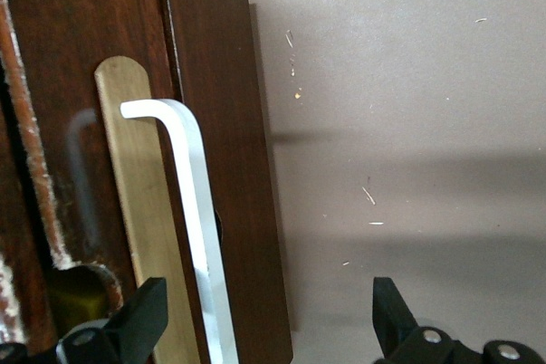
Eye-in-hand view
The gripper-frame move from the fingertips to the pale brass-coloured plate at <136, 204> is 6 cm to the left, 4 cm up and 0 cm back.
